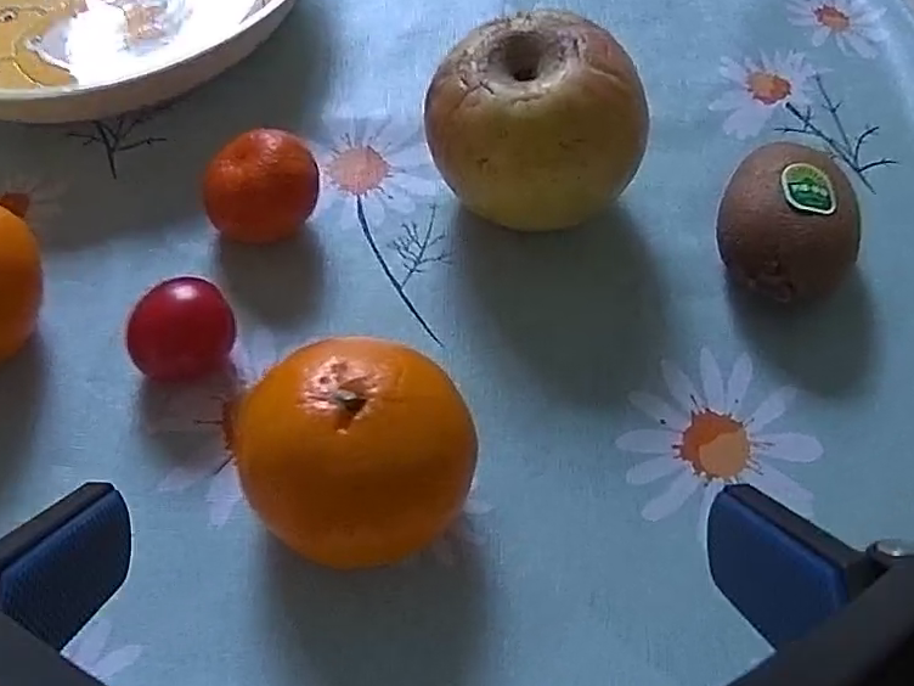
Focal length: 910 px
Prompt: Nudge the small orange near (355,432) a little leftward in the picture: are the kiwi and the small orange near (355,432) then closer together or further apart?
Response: further apart

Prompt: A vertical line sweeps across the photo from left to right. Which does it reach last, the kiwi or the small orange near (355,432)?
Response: the kiwi

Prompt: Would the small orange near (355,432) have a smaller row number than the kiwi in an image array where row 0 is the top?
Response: no

